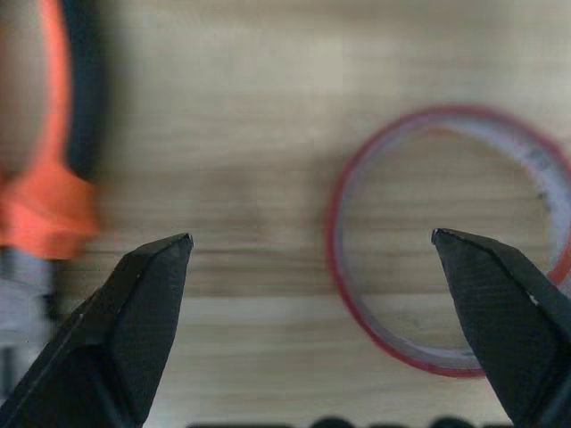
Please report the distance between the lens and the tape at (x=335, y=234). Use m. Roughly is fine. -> 0.12
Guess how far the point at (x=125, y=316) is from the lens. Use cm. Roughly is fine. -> 6
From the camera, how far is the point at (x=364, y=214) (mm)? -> 123
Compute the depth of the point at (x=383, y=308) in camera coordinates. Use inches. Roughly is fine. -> 5
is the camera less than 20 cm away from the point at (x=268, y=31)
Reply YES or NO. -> YES
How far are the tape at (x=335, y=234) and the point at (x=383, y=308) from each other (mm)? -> 30
